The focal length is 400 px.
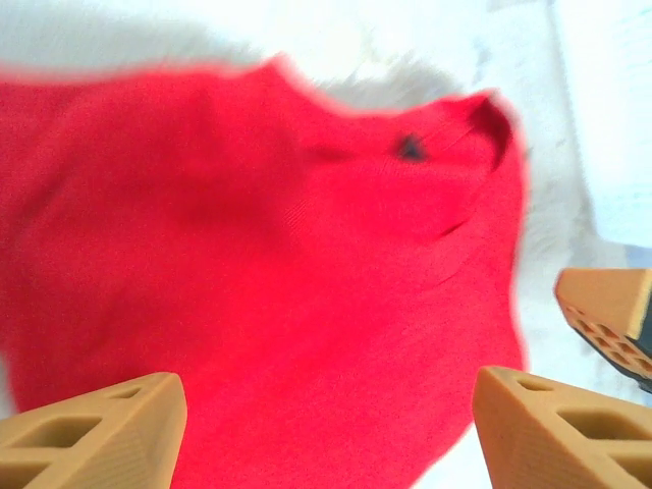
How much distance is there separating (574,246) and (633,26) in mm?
208

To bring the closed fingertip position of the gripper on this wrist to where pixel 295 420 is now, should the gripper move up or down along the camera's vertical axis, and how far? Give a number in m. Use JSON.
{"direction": "down", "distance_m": 0.033}

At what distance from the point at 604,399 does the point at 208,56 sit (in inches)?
6.43

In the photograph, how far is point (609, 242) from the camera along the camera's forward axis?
0.497 m

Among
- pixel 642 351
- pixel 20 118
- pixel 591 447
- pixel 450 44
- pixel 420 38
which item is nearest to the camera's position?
pixel 591 447

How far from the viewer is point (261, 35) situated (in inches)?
6.80

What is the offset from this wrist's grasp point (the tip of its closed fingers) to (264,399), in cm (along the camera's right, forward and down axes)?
(-2.2, 4.9, 2.3)

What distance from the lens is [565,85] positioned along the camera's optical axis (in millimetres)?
434

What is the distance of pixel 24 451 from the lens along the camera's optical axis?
0.061 meters

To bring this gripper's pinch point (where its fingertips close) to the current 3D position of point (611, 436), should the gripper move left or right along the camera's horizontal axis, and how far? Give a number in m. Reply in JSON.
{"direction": "right", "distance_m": 0.051}

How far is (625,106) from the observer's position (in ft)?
1.257

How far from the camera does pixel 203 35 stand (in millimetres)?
155

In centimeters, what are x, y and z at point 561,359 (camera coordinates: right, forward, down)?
(22.3, 36.5, 10.9)

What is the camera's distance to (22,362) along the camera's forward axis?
0.106 metres

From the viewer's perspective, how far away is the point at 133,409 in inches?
2.89

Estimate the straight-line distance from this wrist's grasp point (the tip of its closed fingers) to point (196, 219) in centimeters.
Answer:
7.1

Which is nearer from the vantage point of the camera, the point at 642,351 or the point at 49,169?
the point at 49,169

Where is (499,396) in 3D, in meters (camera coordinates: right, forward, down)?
(0.036, 0.081, 0.032)

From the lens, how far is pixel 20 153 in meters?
0.109

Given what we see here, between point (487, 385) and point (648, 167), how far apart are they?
1.377ft

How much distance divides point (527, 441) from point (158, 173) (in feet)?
0.392

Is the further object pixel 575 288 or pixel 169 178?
pixel 575 288

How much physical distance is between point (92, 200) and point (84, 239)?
1.2 centimetres

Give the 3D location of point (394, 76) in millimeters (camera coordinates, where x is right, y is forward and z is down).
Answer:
(43, 233, -97)

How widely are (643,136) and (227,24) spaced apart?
0.409 meters

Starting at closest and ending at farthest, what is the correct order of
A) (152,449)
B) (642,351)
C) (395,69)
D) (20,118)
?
(152,449), (20,118), (642,351), (395,69)

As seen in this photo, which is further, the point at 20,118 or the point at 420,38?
the point at 420,38
